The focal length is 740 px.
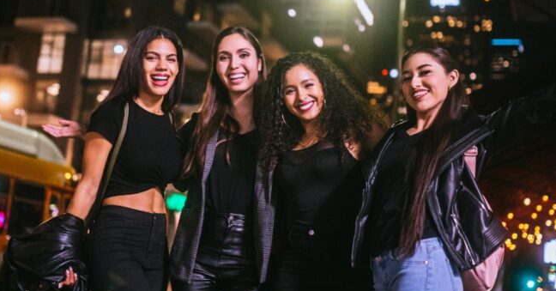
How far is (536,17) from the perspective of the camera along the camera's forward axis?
18.6 meters

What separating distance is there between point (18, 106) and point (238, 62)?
41.4 m

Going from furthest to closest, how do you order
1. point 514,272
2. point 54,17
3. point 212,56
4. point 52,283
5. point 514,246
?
point 54,17
point 514,272
point 514,246
point 212,56
point 52,283

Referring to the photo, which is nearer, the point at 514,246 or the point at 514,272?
the point at 514,246

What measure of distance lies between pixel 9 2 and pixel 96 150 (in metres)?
44.3

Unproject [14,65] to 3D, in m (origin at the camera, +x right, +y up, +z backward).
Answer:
(-15.51, 4.69, -42.90)

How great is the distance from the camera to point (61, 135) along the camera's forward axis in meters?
4.51

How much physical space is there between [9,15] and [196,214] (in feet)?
145

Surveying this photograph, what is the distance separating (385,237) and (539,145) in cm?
696

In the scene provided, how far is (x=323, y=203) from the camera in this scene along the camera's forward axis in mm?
3802

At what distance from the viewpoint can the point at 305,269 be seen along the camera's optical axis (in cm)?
377

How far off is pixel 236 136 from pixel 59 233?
1182 mm

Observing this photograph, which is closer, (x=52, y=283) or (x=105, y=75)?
(x=52, y=283)

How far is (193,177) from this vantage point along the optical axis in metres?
4.20

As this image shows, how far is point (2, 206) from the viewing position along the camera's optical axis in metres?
15.6

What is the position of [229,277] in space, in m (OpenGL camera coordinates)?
(-0.26, -0.71, -3.97)

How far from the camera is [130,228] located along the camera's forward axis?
12.5ft

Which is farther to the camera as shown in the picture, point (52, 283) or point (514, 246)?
point (514, 246)

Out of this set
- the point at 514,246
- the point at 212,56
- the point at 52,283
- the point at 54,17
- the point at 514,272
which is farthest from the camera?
the point at 54,17

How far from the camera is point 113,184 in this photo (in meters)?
3.91

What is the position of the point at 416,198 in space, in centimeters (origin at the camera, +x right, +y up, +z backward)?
(61, -24, -329)

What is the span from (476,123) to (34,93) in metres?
42.5

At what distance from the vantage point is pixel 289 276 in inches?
149
